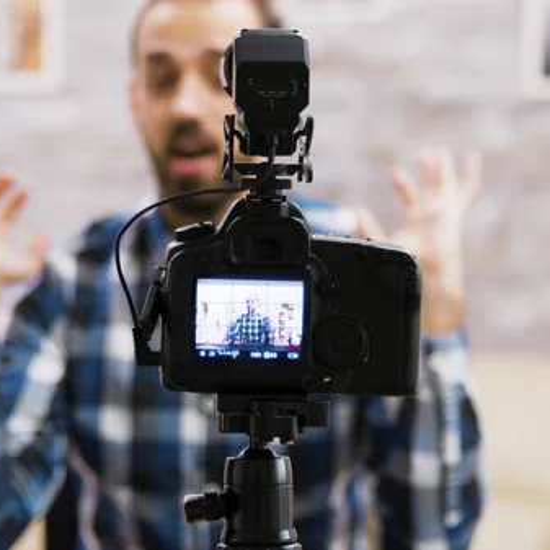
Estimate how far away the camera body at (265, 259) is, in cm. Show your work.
Endpoints: (267, 30), (267, 401)
Real size ≈ 29.4 cm
Size in the image = 401 − 30 = 371 px
Focal length ≈ 1320 px
Distance from the camera = focal length × real size ÷ size in the image = 1320 × 29.4 ÷ 371 = 104.6 cm
